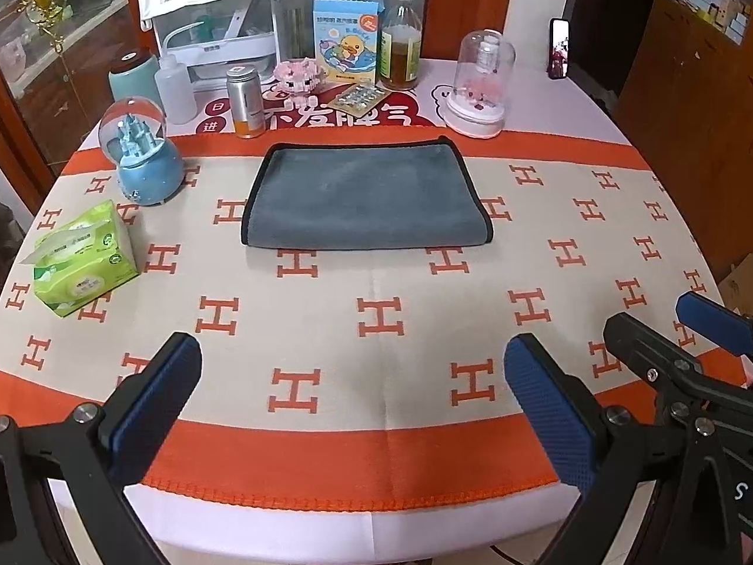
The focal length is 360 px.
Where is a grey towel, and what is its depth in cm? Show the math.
Location: (365, 197)
Edges: (248, 197), (476, 192)
Span in the image = √((476 − 248)² + (197 − 192)²) = 228 px
Real span ≈ 29.4 cm
Depth = focal length × real span ÷ span in the image = 360 × 29.4 ÷ 228 = 46.4 cm
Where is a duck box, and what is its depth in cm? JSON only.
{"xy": [348, 38], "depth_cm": 59.9}
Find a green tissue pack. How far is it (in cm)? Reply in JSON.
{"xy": [84, 259], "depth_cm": 33.2}
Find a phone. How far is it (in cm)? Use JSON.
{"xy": [558, 47], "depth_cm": 69.7}
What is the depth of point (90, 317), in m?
0.35
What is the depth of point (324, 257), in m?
0.41
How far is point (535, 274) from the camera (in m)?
0.40
